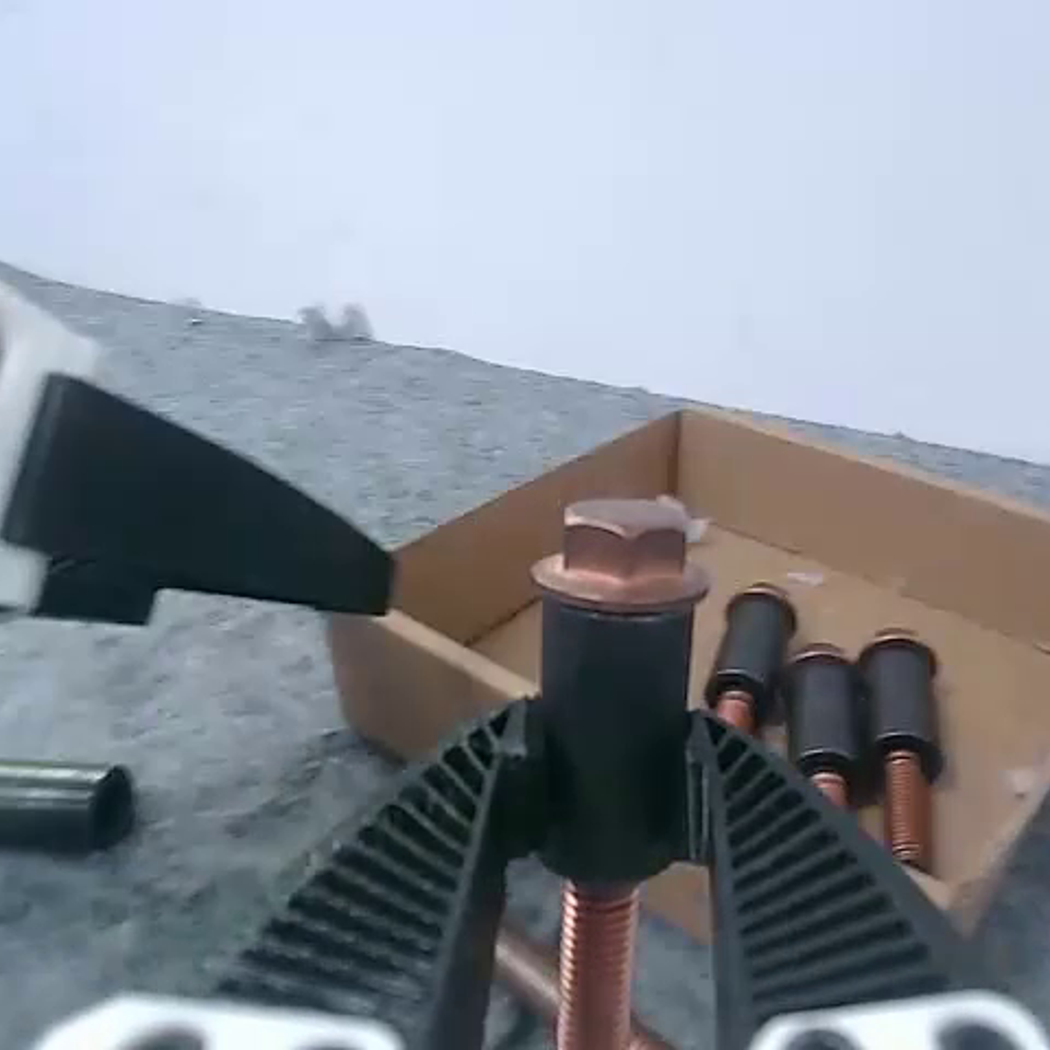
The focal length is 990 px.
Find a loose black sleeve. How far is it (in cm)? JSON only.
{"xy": [36, 801], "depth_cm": 19.6}
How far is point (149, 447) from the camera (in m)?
0.142
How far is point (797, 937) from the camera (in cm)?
8.9
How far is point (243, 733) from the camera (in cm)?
23.6
